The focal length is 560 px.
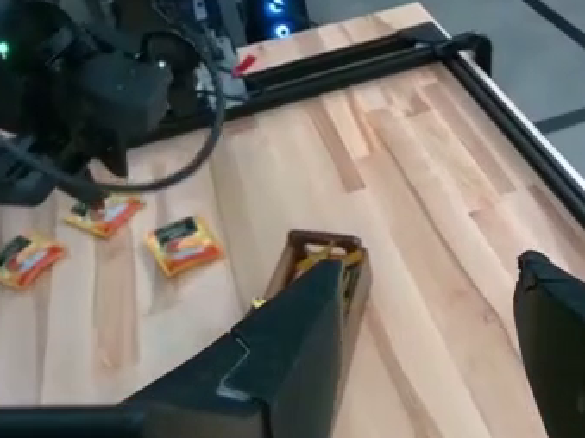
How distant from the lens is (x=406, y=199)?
2.037 feet

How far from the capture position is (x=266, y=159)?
71.7 cm

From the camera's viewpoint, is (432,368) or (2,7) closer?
(2,7)

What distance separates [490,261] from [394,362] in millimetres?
144

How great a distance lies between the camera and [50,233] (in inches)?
27.56

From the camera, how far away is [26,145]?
0.41 metres

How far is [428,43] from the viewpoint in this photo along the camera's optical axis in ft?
2.60

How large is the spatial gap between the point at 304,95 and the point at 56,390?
0.46 meters

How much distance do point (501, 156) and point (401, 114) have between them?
0.496 ft

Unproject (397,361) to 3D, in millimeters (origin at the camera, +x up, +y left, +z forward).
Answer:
(-124, -93, 491)

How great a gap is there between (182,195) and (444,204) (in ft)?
1.02

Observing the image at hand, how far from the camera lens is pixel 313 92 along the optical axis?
789mm

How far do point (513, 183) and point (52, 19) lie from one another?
46.5 cm

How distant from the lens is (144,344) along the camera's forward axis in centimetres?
56.3

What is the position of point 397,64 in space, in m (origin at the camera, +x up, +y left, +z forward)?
(0.223, -0.152, 0.791)

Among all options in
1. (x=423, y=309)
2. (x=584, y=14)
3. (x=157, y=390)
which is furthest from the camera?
(x=584, y=14)

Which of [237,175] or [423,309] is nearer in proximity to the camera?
[423,309]

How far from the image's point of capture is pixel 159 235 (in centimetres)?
65.4

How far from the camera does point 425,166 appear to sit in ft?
2.13

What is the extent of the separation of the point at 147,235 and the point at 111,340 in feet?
0.43

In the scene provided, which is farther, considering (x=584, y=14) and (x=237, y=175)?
(x=584, y=14)

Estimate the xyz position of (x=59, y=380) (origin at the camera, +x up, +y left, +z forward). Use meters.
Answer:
(-0.145, 0.207, 0.557)

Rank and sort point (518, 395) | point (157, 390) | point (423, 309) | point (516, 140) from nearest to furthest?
point (157, 390) → point (518, 395) → point (423, 309) → point (516, 140)
